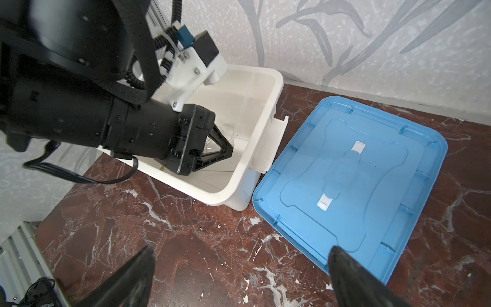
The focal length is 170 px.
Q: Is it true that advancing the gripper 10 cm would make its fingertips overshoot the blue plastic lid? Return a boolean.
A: false
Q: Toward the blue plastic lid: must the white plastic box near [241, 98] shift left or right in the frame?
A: right
